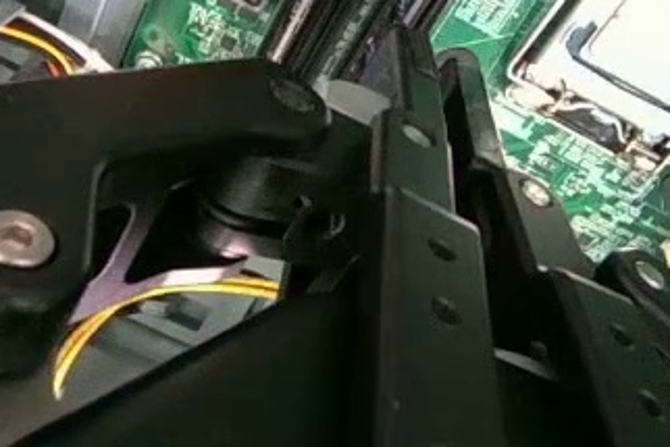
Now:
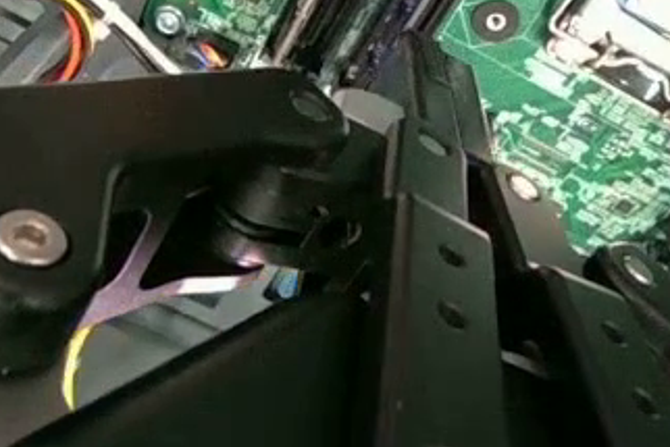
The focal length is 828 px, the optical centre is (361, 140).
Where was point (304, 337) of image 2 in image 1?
on the gripper
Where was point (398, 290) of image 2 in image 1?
on the gripper
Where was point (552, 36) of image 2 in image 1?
[510, 82]
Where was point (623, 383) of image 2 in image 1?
on the gripper
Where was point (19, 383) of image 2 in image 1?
on the gripper
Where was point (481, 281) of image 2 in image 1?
on the gripper
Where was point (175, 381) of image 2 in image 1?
on the gripper
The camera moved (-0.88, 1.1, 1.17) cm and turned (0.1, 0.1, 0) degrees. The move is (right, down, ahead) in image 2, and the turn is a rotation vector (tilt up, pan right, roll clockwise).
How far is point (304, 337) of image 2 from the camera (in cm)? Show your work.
Same point in image 1: it moves with the camera, so can't triangulate
Depth by eye ≈ 8.3 cm
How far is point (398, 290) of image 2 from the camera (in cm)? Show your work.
Same point in image 1: it moves with the camera, so can't triangulate
Depth by eye ≈ 8.5 cm
